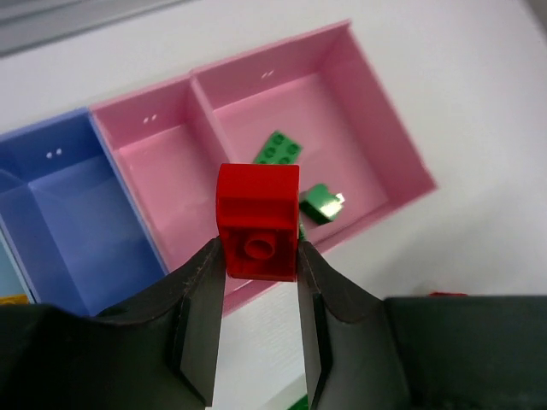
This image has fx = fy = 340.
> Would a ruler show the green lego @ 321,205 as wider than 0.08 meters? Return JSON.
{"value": false}
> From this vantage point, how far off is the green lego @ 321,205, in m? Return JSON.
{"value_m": 0.295}
